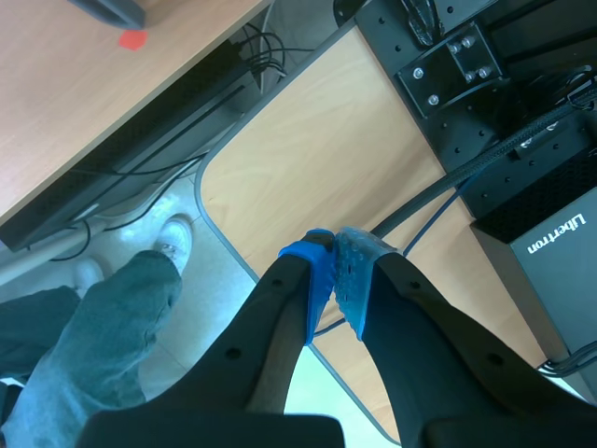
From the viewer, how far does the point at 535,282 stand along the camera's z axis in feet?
1.159

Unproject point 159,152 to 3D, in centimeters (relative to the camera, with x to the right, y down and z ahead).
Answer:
(-24.8, -13.8, 63.6)

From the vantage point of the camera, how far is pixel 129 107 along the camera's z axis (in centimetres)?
38.1

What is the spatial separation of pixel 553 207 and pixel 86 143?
1.564 feet

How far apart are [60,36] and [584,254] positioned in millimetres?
554

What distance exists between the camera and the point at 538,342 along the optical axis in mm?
444

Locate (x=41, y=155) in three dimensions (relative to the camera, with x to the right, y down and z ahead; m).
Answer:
(-0.277, -0.082, 0.387)

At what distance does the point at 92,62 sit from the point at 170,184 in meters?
0.787

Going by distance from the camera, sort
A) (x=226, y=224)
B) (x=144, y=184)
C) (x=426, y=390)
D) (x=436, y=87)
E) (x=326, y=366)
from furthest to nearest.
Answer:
(x=144, y=184)
(x=326, y=366)
(x=226, y=224)
(x=436, y=87)
(x=426, y=390)

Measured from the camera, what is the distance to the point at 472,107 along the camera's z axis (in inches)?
14.52

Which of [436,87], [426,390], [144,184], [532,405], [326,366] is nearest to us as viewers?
[532,405]

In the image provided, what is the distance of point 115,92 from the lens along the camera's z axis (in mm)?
376

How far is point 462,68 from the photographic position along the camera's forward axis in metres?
0.344

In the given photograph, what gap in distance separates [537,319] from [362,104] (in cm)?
30.1

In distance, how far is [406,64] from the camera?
0.360 m

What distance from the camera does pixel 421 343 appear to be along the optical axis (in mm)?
81

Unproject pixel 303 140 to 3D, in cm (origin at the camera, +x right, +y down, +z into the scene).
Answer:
(0.2, -9.5, 38.2)

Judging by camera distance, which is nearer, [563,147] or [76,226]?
[563,147]

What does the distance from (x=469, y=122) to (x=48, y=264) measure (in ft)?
4.139

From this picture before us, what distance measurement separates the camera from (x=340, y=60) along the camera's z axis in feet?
1.199

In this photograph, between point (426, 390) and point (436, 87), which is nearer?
point (426, 390)

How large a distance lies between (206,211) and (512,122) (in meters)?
0.330

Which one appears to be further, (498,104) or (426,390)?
(498,104)
